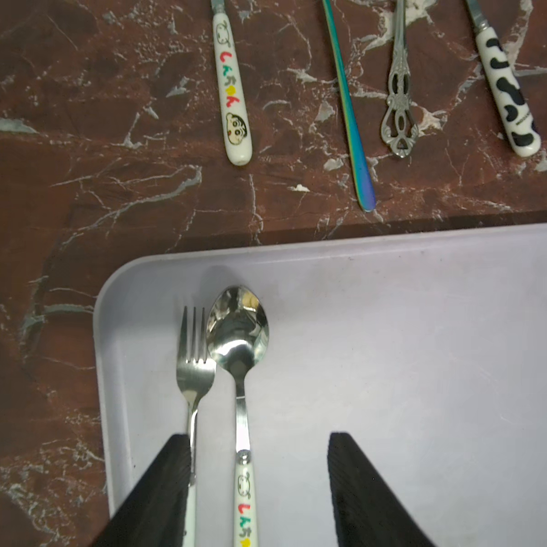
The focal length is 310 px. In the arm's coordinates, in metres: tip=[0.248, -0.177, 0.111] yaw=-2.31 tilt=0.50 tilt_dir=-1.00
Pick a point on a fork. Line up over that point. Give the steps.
Fork: at (197, 369)
Going straight down, the gripper lands at: (238, 364)
Gap right in the image ≈ -0.024 m
Gap up in the image ≈ -0.005 m
Image right, in the arm's axes = (cos(yaw), sin(yaw)) = (cos(-2.31), sin(-2.31)) = (-0.674, -0.739)
Image up, in the arm's axes = (-sin(yaw), cos(yaw)) = (0.739, -0.674)
Move = gap right × image right + gap up × image up = -0.024 × (-0.674, -0.739) + (-0.005) × (0.739, -0.674) = (0.012, 0.021) m
Target = tip + move = (0.248, -0.177) + (0.012, 0.021) = (0.260, -0.156) m
Length of the move = √(0.012² + 0.021²) = 0.024 m
Lined up to begin with (within 0.02 m)? 0.024 ≥ 0.02, so no
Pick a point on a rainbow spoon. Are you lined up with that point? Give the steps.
Rainbow spoon: at (355, 145)
Going straight down, the gripper lands at: (238, 364)
Gap right in the image ≈ 0.075 m
Gap up in the image ≈ 0.128 m
Image right, in the arm's axes = (cos(yaw), sin(yaw)) = (cos(-2.31), sin(-2.31)) = (-0.674, -0.739)
Image up, in the arm's axes = (-sin(yaw), cos(yaw)) = (0.739, -0.674)
Move = gap right × image right + gap up × image up = 0.075 × (-0.674, -0.739) + 0.128 × (0.739, -0.674) = (0.044, -0.142) m
Target = tip + move = (0.248, -0.177) + (0.044, -0.142) = (0.292, -0.319) m
Length of the move = √(0.044² + (-0.142)²) = 0.149 m
Lined up (within 0.02 m)? 0.149 ≥ 0.02, so no
